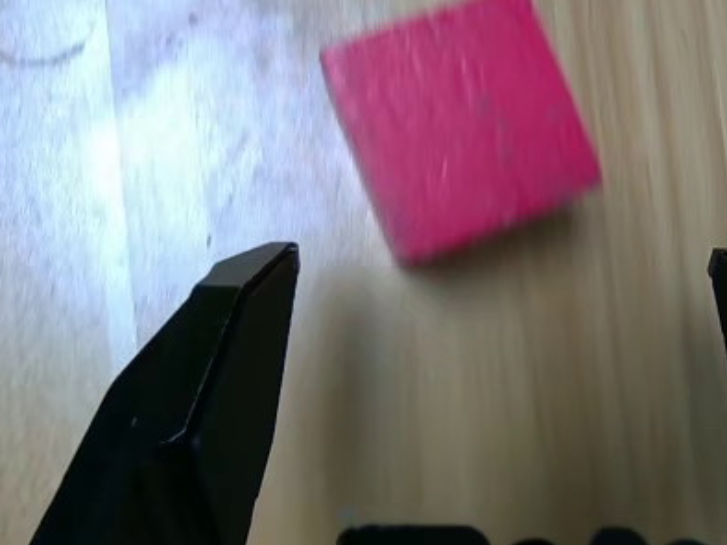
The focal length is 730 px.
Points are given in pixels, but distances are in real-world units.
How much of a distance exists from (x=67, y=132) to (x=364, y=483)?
99 mm

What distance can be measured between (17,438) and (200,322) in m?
0.083

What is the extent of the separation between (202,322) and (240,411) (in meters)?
0.013

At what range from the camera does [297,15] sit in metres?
0.164

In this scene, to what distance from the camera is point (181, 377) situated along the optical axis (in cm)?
8.9

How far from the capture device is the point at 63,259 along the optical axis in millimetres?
162

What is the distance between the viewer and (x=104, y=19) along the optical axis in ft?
0.541

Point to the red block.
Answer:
(458, 124)

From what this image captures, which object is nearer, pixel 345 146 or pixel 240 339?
pixel 240 339

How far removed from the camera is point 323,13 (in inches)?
6.43

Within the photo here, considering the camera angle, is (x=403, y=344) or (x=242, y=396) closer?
(x=242, y=396)

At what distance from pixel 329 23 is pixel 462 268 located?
0.063 meters

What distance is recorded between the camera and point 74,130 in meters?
0.164

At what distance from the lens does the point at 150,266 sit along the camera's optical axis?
0.531 ft

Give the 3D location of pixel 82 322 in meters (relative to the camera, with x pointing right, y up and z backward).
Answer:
(-0.059, -0.010, -0.161)

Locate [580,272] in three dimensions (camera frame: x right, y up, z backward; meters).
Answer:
(0.048, 0.000, -0.158)

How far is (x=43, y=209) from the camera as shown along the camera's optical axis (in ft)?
0.534
